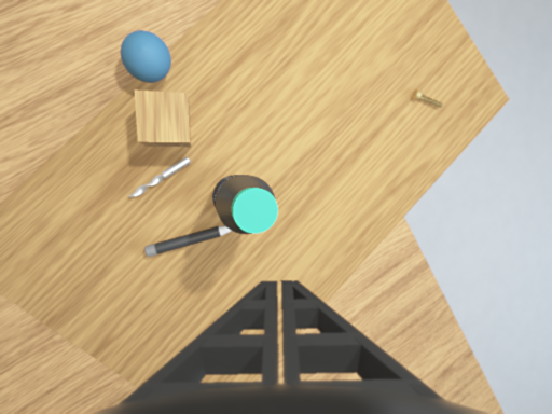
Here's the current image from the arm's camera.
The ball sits 9.8 in from the gripper's fingertips.
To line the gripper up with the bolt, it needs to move 7.1 in right.
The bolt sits 14.2 in from the camera.
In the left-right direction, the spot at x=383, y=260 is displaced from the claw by 5.4 in right.
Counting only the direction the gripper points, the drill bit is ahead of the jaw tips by 8.3 in.
